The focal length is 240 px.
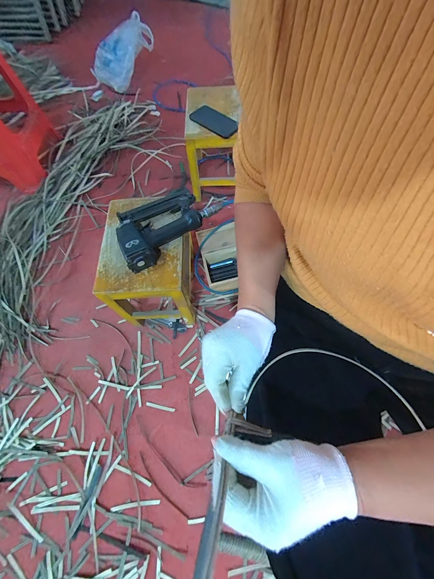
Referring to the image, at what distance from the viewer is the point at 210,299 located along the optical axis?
802 millimetres

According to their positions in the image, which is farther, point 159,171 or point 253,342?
point 159,171

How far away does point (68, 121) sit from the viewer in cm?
117.3

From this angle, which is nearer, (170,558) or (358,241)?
(358,241)

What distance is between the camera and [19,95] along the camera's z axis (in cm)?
102.1

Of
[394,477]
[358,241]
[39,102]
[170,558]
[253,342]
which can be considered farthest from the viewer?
[39,102]

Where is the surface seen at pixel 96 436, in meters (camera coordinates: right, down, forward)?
(-0.321, 0.390, 0.642)

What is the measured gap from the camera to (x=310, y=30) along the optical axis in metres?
0.124

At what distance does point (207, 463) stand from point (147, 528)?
0.188 meters

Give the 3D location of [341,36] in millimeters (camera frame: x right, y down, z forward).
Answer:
(61, -124, 119)

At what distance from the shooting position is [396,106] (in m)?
0.122

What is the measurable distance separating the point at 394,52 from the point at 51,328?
0.924 metres

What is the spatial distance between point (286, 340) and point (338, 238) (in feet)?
0.637

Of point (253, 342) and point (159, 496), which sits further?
point (159, 496)

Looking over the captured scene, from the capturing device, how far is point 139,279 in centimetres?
53.8

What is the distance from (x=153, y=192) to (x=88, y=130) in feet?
1.469

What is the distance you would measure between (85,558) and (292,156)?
2.847 ft

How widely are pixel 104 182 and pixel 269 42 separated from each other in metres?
1.056

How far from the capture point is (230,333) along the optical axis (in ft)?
0.953

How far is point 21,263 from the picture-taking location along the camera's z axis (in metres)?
0.841

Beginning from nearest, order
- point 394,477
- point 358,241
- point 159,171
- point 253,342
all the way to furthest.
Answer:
point 358,241 < point 394,477 < point 253,342 < point 159,171

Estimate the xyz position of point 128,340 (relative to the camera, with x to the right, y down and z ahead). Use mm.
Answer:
(-276, 159, 756)

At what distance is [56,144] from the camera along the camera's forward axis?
110.0cm
